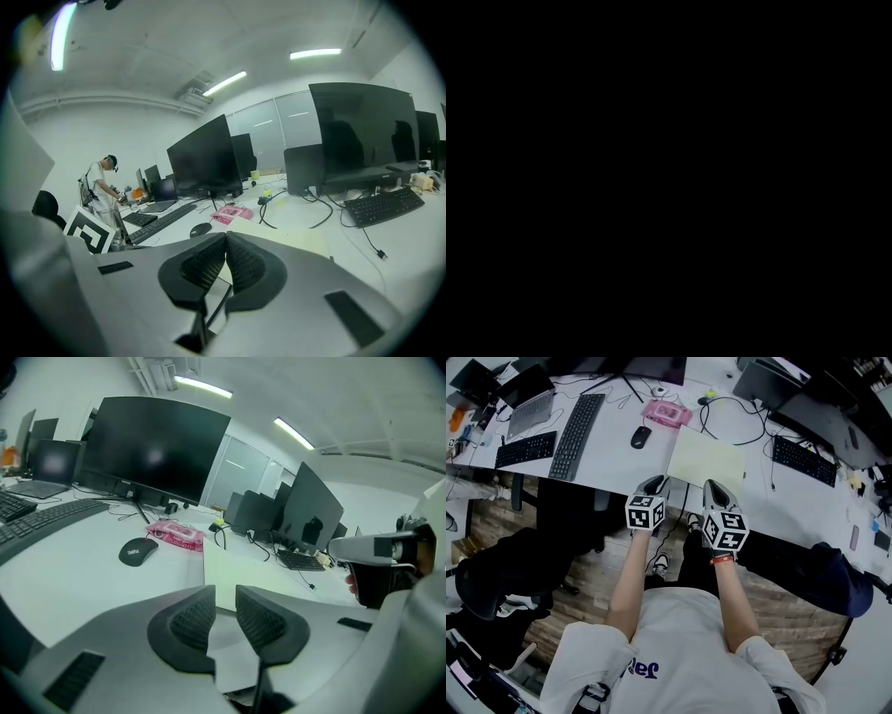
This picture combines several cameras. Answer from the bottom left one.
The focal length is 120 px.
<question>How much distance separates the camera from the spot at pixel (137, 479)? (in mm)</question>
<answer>Looks like 372 mm.</answer>
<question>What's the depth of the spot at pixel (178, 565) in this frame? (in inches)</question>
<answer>I'd estimate 10.2 in.</answer>
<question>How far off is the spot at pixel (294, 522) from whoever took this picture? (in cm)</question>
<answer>I'd say 54.4 cm.</answer>
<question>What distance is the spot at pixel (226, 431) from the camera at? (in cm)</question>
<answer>Estimated at 240.6 cm.</answer>
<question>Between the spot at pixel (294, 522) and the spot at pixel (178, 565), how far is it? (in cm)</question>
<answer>Around 56.4 cm.</answer>
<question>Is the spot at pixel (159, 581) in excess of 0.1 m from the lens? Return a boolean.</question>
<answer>True</answer>
